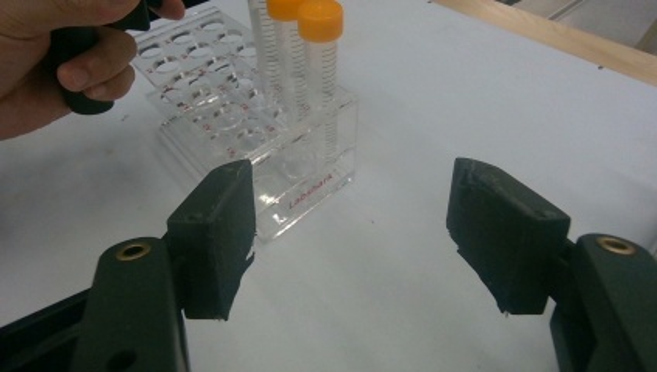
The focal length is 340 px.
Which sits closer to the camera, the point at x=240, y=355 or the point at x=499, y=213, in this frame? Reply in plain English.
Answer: The point at x=499, y=213, by the look of it.
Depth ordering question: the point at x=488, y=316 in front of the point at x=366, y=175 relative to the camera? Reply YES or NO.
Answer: YES
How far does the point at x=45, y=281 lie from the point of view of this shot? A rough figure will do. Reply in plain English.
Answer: 0.20 meters from the camera.
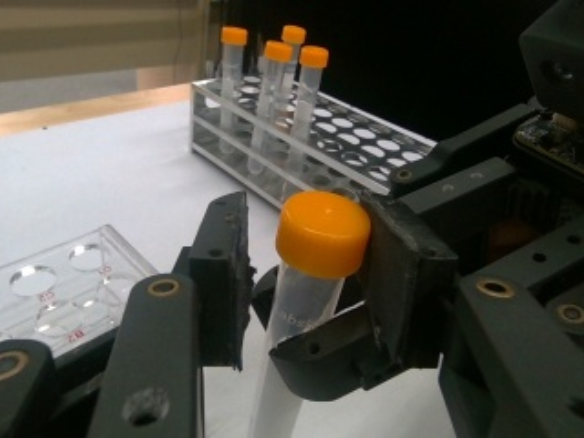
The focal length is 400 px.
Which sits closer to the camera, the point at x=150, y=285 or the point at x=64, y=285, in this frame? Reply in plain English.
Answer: The point at x=150, y=285, by the look of it.
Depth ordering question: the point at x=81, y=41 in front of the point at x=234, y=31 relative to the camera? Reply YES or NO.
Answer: NO
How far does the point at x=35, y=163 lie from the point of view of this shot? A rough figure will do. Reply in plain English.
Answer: 0.34 meters from the camera.
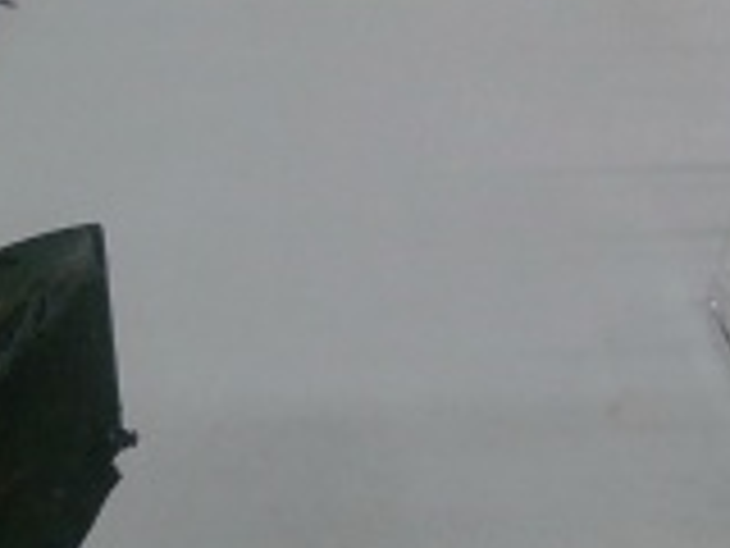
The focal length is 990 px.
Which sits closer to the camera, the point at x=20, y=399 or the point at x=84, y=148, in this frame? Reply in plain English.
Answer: The point at x=20, y=399, by the look of it.
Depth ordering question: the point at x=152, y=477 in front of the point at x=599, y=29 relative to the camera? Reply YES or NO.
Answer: YES
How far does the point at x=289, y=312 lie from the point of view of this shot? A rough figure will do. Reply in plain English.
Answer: 0.22 meters from the camera.
